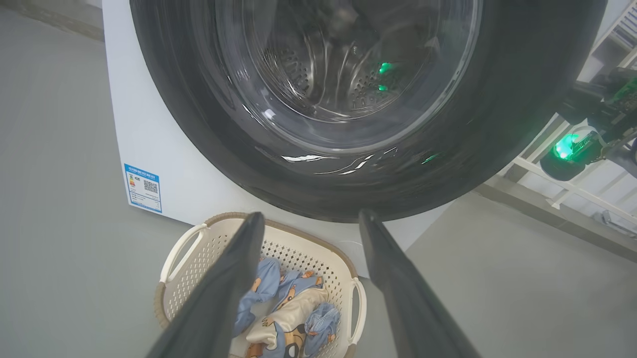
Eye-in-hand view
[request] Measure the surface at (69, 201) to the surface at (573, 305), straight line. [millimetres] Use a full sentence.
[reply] The surface at (69, 201) and the surface at (573, 305) sit about 1620 millimetres from each other.
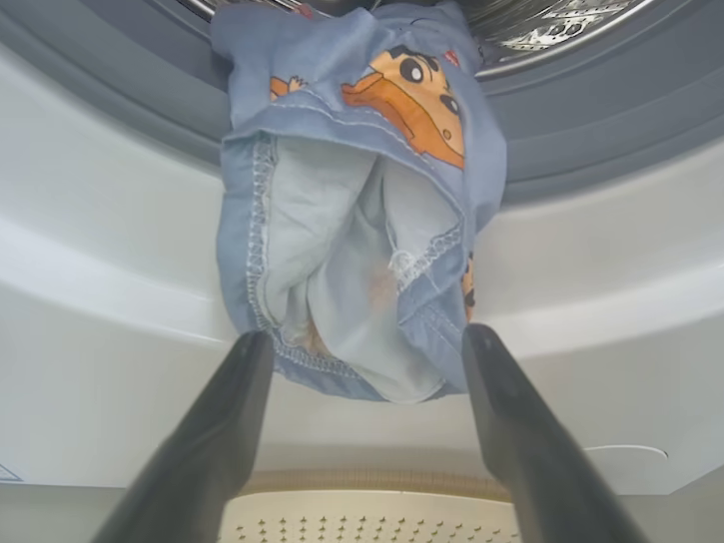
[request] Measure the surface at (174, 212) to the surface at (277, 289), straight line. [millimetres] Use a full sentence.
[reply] The surface at (174, 212) and the surface at (277, 289) sit about 57 millimetres from each other.
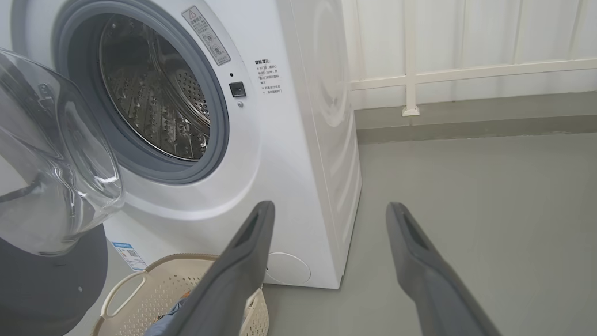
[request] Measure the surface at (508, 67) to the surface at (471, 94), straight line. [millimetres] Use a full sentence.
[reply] The surface at (508, 67) and the surface at (471, 94) sit about 199 millimetres from each other.
